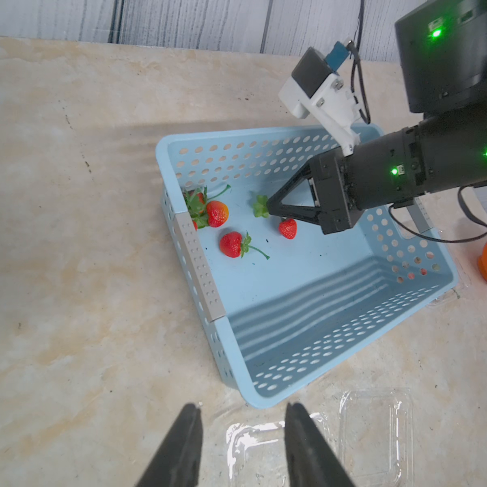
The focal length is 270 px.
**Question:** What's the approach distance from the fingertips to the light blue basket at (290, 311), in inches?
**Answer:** 7.0 in

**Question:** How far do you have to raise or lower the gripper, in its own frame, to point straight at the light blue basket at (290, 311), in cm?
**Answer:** down: 10.3 cm

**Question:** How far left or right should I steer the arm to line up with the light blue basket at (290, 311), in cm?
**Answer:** right: 6.4 cm

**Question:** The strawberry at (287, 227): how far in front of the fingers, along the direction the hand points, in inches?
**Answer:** 9.2 in

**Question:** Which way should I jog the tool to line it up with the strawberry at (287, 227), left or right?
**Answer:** right

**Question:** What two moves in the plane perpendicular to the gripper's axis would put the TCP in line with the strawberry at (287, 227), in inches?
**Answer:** right: 2.6 in, down: 1.3 in

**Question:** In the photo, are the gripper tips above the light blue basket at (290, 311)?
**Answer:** no

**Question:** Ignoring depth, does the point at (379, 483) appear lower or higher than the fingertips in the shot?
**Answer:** lower

